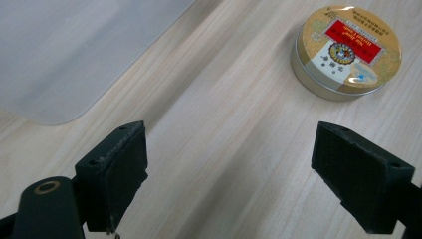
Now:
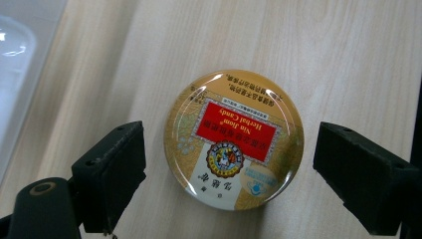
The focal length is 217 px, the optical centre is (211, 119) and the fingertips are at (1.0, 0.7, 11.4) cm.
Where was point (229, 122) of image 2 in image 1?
[349, 34]
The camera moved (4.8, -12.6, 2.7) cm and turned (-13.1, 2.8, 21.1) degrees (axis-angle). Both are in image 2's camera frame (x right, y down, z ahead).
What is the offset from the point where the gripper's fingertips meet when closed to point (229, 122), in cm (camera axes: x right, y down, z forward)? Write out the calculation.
In image 1: (349, 34)
Lens distortion: small
With the camera's turn undone = (349, 34) rotated by (13.1, -2.8, -21.1) degrees = (301, -76)
Shift in y = -76 - 122 = -198 px
Pixels from centre = -76 - 119 = -195 px
Depth = (focal length · move down - pixels from centre · move ahead) / shift = (217 · (-12.6) - (-195) · 2.7) / (-198) = (-2734.2 - (-526.5)) / (-198) = -2207.7 / (-198) = 11.1 cm
Right of the camera = (x - centre x) · depth / focal length = (229 - 211) · 11.1 / 217 = 0.9 cm
Down from the camera = (y - centre y) · depth / focal length = (122 - 119) · 11.1 / 217 = 0.2 cm
Offset = (right, down, depth) - fingertips = (0.9, 0.2, 11.1) - (1.0, 0.7, 11.4) = (-0.1, -0.5, -0.3) cm
Is that point where the fingertips would close? yes
